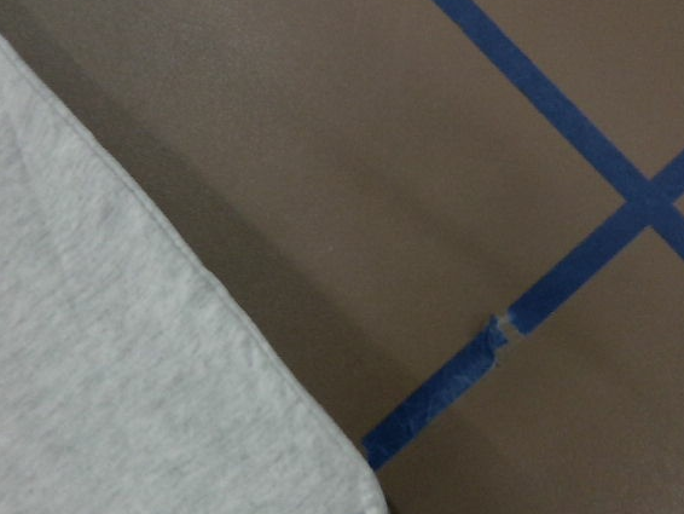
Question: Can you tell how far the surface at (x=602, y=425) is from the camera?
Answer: About 173 mm

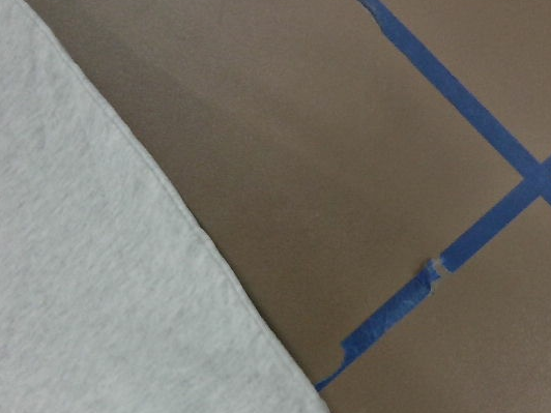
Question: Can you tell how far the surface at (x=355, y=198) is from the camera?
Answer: About 226 mm

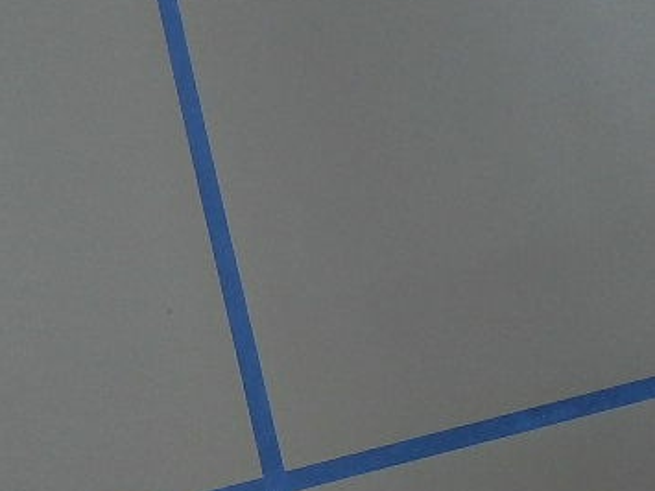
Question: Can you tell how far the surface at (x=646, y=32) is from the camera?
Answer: About 448 mm

